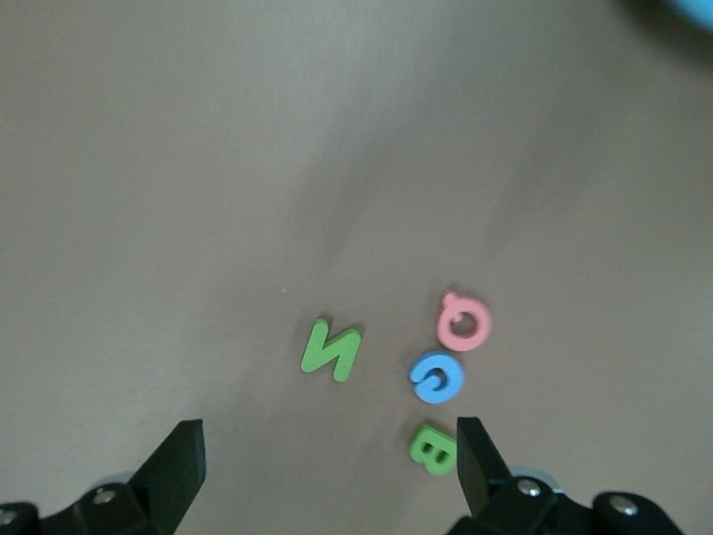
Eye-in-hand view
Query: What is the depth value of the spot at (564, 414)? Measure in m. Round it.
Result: 0.29
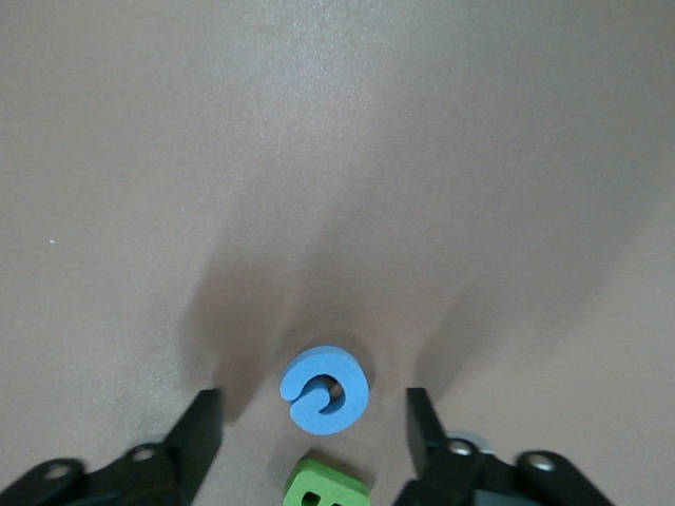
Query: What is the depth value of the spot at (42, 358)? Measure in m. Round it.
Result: 0.15
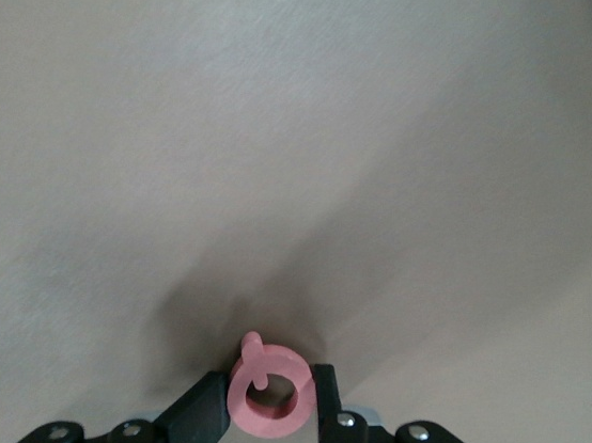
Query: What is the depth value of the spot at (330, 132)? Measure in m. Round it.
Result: 0.15
